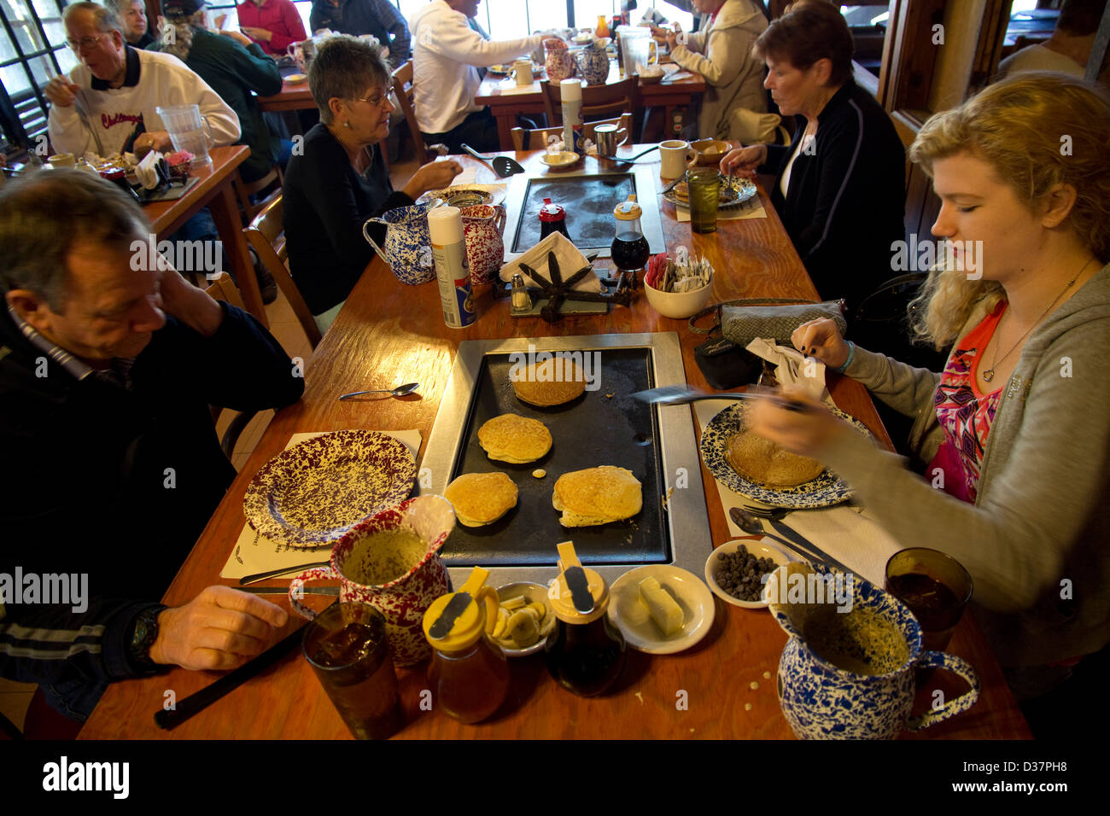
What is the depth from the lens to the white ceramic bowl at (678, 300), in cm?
171.1
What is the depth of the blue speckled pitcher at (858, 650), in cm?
79.7
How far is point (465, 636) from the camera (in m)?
0.824
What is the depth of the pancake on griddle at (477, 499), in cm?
121.2
